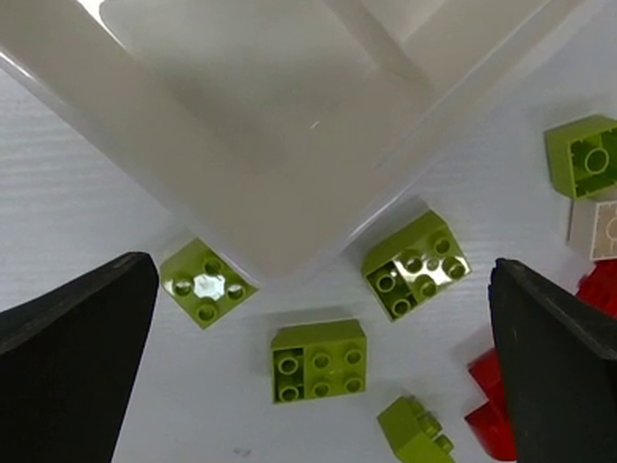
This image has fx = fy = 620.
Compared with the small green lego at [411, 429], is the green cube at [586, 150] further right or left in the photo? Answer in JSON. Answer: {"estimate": "right"}
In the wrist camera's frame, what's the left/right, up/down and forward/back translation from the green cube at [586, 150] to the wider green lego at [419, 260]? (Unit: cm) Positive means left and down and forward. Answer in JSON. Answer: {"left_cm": 8.1, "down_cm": 5.2, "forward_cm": -0.4}
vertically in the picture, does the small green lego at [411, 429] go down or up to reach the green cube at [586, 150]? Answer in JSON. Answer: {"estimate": "up"}
